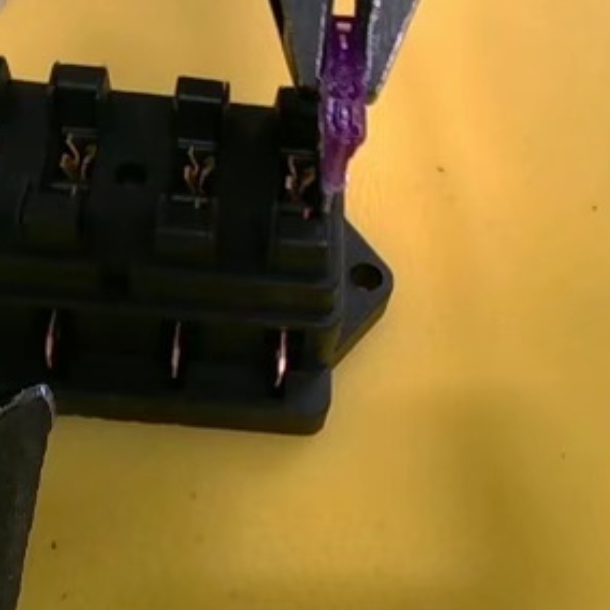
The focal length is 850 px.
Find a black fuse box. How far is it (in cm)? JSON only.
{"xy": [134, 252], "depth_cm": 11.5}
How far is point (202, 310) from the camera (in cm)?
11.8
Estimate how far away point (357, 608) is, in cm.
12.1
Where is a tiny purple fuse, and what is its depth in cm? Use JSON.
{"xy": [344, 59], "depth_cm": 10.4}
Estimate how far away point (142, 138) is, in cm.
12.4
